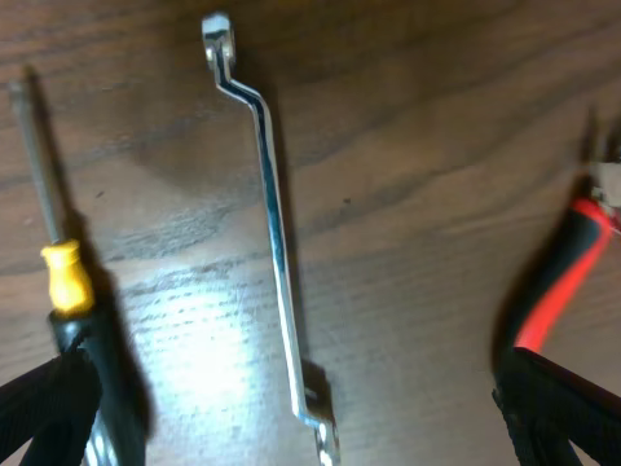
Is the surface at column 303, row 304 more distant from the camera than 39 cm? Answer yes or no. no
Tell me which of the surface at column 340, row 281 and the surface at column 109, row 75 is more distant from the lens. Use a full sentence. In this photo, of the surface at column 340, row 281 and the surface at column 109, row 75, the more distant one is the surface at column 340, row 281.
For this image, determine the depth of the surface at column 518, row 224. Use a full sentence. The distance from the camera to the surface at column 518, row 224 comes out to 15.4 cm.
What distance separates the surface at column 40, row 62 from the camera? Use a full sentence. Measured from the camera, the surface at column 40, row 62 is 12.3 cm away.
